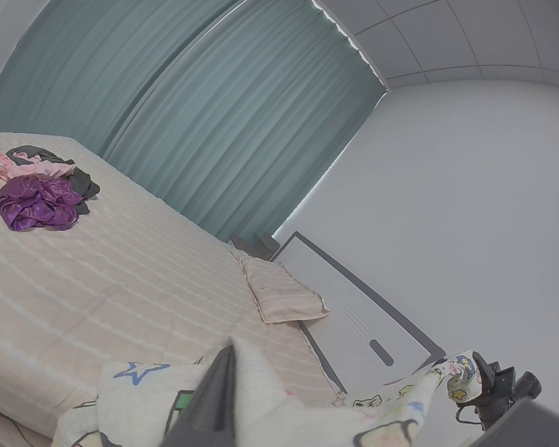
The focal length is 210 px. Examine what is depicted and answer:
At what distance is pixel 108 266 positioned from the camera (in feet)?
1.47

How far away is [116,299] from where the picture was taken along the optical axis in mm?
383

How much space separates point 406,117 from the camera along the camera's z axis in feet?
5.57

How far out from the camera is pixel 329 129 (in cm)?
204.4

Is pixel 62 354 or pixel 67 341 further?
pixel 67 341

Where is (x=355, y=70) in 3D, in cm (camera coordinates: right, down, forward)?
(88.3, -165.4, 196.3)

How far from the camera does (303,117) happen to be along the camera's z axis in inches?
74.74

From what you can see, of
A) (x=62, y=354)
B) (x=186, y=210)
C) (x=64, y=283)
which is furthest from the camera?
(x=186, y=210)

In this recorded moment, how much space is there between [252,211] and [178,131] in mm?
1004

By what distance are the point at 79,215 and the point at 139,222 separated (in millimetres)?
319

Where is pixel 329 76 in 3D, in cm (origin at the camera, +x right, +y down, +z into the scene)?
(54.9, -147.3, 186.9)

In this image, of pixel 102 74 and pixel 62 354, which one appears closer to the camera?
pixel 62 354

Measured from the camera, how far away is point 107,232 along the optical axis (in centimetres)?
56.8

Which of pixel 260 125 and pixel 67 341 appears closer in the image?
pixel 67 341

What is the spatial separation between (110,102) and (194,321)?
1830mm

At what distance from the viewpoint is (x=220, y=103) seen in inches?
62.07

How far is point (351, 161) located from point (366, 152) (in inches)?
6.81

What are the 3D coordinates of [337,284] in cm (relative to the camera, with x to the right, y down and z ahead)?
(35.8, 36.2, 122.5)

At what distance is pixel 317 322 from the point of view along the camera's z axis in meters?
1.13

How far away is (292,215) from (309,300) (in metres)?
1.11

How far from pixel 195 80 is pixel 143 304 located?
1.75 m

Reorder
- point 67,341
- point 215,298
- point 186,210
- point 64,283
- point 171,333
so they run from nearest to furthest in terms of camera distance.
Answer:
point 67,341 → point 64,283 → point 171,333 → point 215,298 → point 186,210

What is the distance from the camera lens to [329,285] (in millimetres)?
1262
